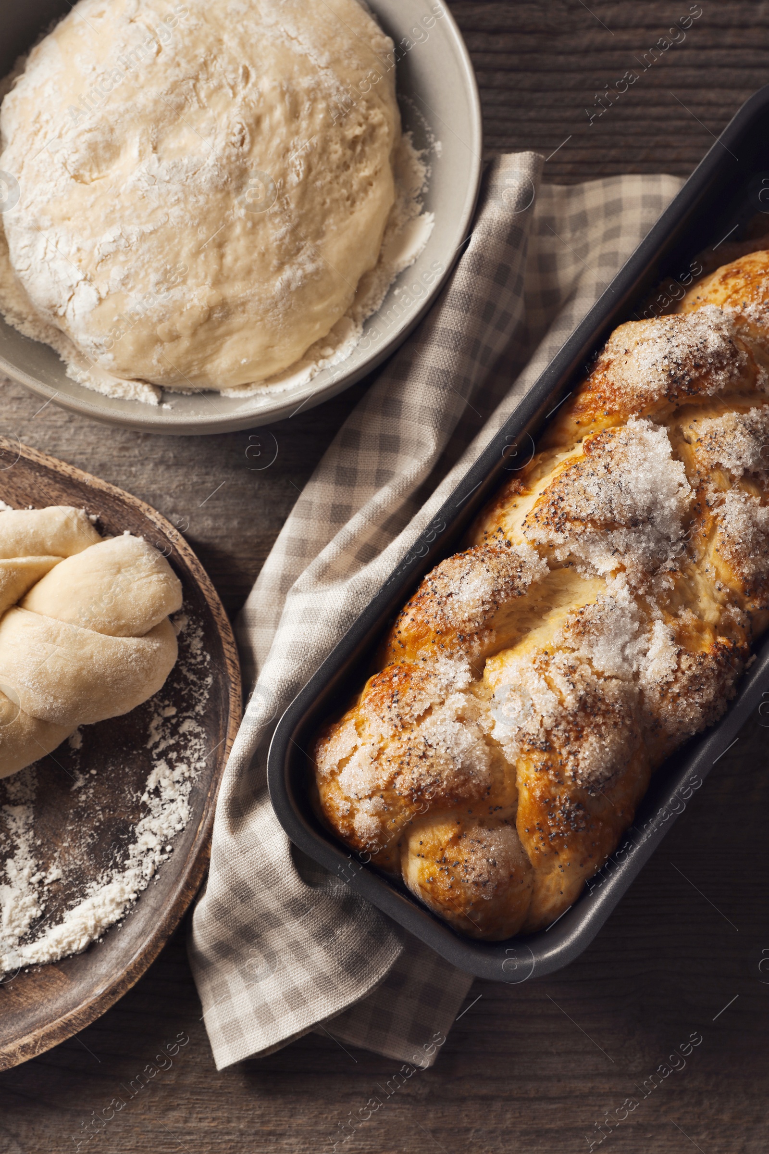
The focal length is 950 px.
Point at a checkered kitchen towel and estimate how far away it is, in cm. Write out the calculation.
Position in the image: (336, 568)
Edge pixels: (239, 1059), (529, 153)
Apparent size = √((529 − 239)² + (1059 − 153)²) = 951 px
Real size ≈ 34.0 cm
Depth = focal length × real size ÷ apparent size = 950 × 34.0 ÷ 951 = 34.0 cm
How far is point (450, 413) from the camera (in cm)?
34.2
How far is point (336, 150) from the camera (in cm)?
30.9
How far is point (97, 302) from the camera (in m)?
0.31
